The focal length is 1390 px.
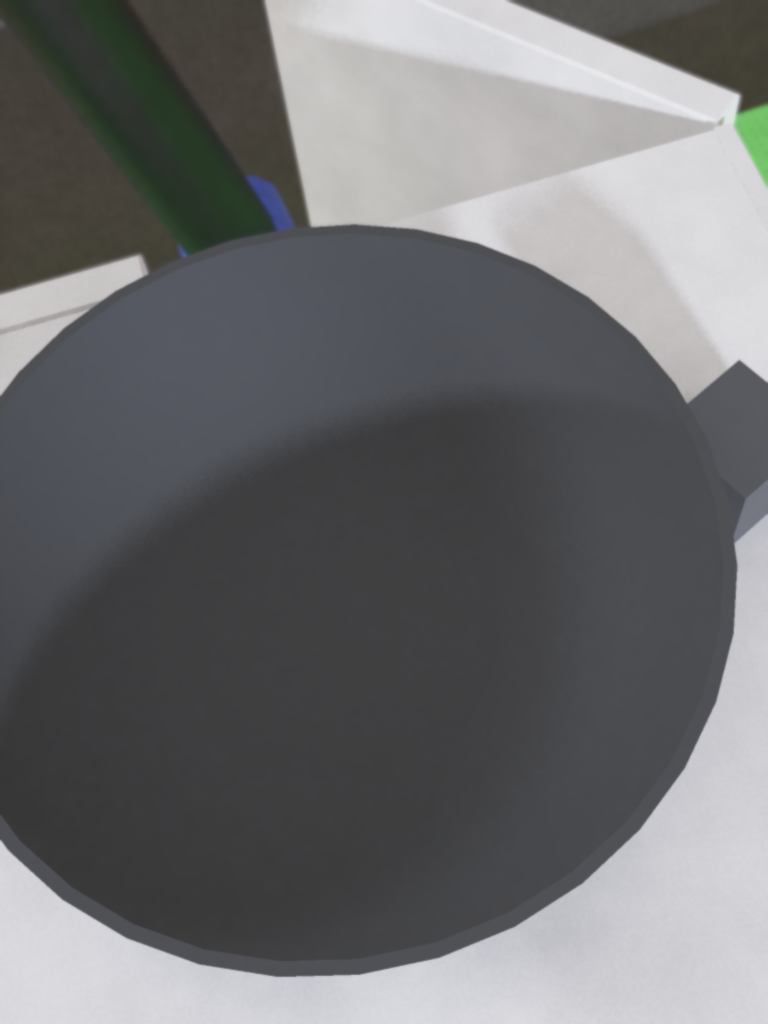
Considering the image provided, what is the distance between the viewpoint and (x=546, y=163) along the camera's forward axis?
0.484m

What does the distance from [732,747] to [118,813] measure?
0.479ft

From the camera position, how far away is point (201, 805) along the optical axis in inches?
12.94

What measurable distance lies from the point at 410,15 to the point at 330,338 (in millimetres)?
155

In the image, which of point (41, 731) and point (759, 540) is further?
point (759, 540)

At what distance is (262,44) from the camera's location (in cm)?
129.5

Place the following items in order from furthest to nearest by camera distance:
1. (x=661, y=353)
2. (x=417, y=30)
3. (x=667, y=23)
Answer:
(x=667, y=23) > (x=417, y=30) > (x=661, y=353)

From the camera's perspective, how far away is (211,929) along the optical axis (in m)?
0.286

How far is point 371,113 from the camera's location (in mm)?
520

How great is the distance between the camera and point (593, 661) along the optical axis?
13.03 inches

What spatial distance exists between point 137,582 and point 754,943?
6.80 inches

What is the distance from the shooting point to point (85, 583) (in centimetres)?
35.0

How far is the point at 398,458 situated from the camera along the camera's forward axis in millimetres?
371

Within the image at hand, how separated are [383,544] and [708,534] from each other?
0.294 ft

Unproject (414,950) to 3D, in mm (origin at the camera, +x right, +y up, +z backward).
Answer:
(6, -86, -271)

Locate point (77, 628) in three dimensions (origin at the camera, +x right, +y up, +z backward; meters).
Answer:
(-0.076, -0.029, -0.344)

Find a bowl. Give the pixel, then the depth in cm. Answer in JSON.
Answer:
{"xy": [347, 599], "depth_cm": 35.6}

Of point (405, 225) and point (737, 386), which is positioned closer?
point (737, 386)
